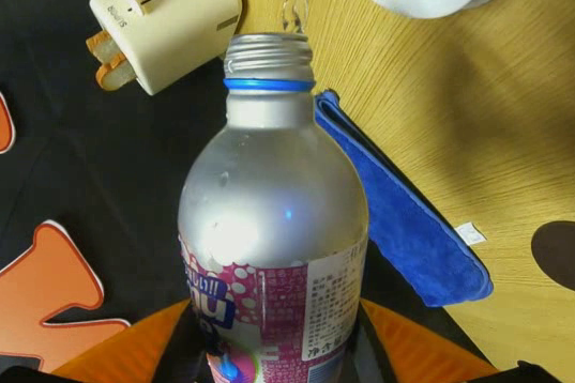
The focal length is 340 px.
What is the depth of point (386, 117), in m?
0.308
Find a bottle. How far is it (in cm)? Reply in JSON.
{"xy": [272, 227], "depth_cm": 8.6}
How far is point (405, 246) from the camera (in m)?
0.401
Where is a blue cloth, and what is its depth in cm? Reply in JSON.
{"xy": [408, 223], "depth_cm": 36.6}
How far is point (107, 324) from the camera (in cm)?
39.1
